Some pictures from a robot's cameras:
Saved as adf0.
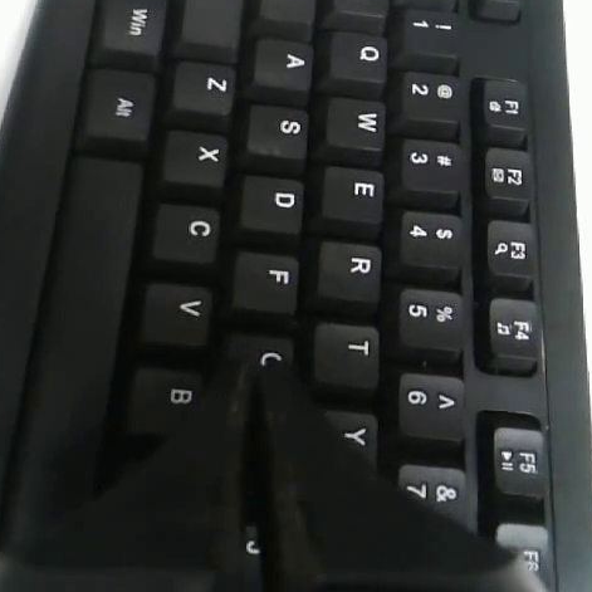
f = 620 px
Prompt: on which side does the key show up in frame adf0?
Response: Left

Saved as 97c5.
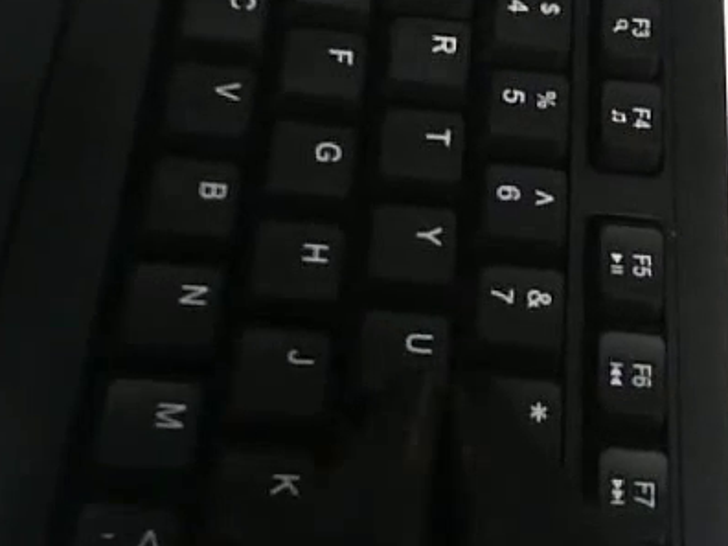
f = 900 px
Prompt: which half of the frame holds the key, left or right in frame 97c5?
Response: Left

